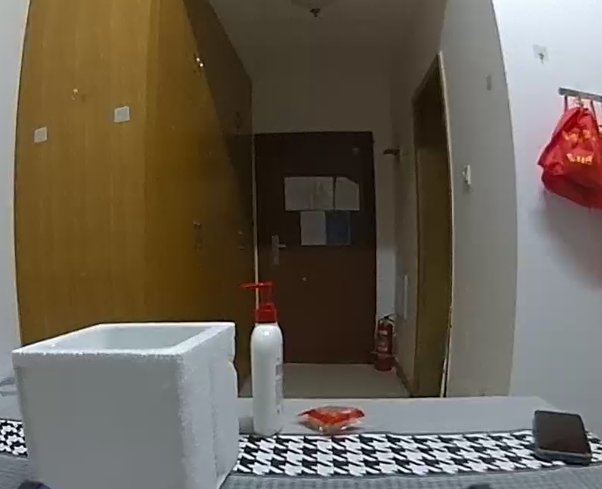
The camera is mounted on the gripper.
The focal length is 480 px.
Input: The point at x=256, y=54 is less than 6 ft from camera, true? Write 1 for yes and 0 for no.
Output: 0
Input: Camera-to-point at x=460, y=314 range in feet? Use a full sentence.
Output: Along the camera's viewing axis, the point at x=460, y=314 is 7 ft out.
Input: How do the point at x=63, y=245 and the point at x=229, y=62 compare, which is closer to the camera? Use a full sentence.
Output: Checking the point at x=63, y=245 against the point at x=229, y=62, the one with less depth is the point at x=63, y=245.
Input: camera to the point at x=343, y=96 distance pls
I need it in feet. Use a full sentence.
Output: Along the camera's viewing axis, the point at x=343, y=96 is 14 ft out.
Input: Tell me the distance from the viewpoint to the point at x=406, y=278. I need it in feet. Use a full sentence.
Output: The point at x=406, y=278 is at a depth of 11 ft.
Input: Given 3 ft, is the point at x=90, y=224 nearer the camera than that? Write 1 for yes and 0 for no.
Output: 0
